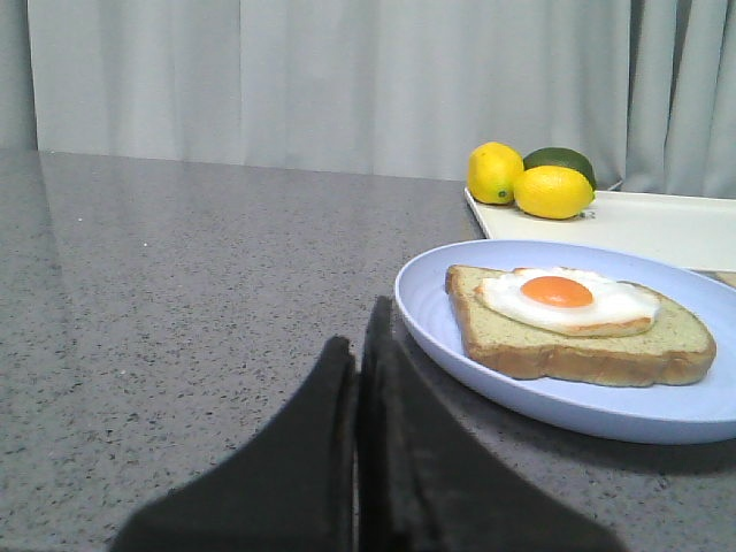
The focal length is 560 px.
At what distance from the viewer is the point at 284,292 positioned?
0.399 metres

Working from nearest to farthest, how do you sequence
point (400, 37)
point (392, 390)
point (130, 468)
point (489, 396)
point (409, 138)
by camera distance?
point (392, 390)
point (130, 468)
point (489, 396)
point (400, 37)
point (409, 138)

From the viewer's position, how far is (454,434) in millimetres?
82

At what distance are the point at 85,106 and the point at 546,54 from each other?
2.005 feet

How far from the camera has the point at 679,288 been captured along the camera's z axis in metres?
0.391

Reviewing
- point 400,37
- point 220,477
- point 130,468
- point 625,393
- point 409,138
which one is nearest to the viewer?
point 220,477

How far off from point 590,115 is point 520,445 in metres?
0.598

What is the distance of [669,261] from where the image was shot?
0.502 meters

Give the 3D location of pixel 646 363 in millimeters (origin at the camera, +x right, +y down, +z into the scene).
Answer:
(143, 58, 292)

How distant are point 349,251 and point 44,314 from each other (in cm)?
23.3

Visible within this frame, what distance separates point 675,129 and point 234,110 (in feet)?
1.915

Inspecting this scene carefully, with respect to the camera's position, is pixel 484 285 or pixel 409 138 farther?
pixel 409 138

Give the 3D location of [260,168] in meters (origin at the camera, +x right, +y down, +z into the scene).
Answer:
(-0.150, -0.114, 0.783)

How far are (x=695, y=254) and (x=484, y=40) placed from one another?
14.42 inches

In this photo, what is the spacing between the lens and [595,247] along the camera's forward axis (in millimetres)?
428

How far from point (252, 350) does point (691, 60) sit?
679 millimetres

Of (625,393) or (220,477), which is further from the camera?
(625,393)

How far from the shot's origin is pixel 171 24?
2.363 ft

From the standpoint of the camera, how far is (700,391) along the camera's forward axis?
0.298m

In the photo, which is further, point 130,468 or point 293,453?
point 130,468

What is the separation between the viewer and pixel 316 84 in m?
0.744

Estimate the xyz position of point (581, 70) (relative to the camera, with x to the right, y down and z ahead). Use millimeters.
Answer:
(272, -230, 727)

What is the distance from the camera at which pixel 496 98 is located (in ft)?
2.439
